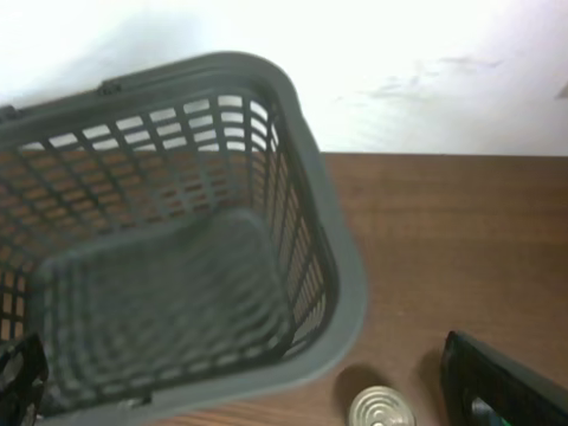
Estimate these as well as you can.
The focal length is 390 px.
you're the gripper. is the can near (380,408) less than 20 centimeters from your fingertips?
No
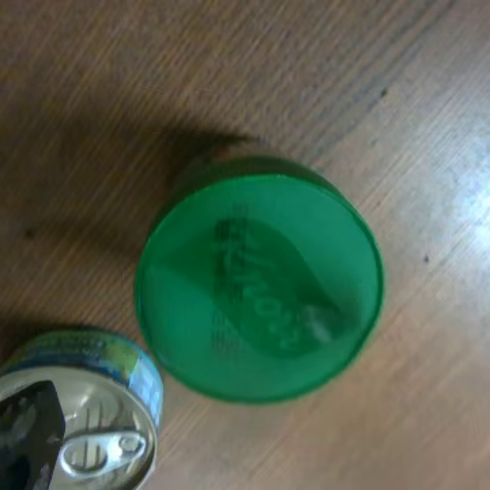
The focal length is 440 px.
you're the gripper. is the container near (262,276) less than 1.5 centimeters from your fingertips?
No
